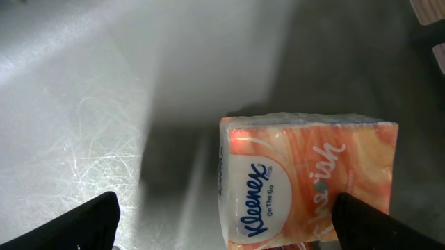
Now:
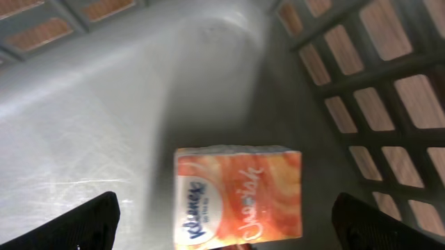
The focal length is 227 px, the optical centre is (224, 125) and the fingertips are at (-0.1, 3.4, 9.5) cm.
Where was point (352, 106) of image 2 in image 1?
out of view
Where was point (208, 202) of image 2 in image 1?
[273, 191]
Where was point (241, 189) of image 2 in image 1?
[314, 172]
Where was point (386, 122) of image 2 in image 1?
out of view
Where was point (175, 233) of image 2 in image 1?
[225, 228]
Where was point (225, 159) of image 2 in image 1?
[295, 132]
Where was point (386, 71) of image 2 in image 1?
out of view
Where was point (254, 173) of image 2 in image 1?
[332, 151]
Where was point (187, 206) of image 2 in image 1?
[245, 196]
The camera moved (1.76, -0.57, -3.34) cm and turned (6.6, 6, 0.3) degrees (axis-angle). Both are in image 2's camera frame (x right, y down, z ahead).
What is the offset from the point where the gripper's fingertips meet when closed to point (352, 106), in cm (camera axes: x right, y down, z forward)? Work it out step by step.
In image 1: out of view, so can't triangulate
Depth by eye ≈ 13.5 cm
Right of the camera = (x - centre x) * depth / focal length = (352 - 224) * 13.5 / 227 = 7.6 cm
Down from the camera = (y - centre y) * depth / focal length = (106 - 125) * 13.5 / 227 = -1.1 cm
From the fingertips = (right, down, depth) - fingertips = (7.6, -1.1, 13.5) - (-0.1, 3.4, 9.5) = (7.7, -4.5, 4.0) cm
Between the fingers? no
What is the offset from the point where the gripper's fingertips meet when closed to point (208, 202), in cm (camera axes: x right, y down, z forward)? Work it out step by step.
In image 1: (273, 191)
Lens distortion: small
With the camera's turn undone = (273, 191) rotated by (-6.6, -6, -0.3) degrees = (250, 219)
Shift in x = 250 - 208 = 42 px
Pixels from centre = 250 - 224 = 26 px
Depth = (focal length * move right - pixels from centre * move ahead) / shift = (227 * 1.76 - 26 * (-3.34)) / 42 = (399.52 - (-86.84)) / 42 = 486.36 / 42 = 11.6 cm
Right of the camera = (x - centre x) * depth / focal length = (208 - 224) * 11.6 / 227 = -0.8 cm
Down from the camera = (y - centre y) * depth / focal length = (202 - 125) * 11.6 / 227 = 3.9 cm
From the fingertips = (right, down, depth) - fingertips = (-0.8, 3.9, 11.6) - (-0.1, 3.4, 9.5) = (-0.7, 0.5, 2.1) cm
Between the fingers? no
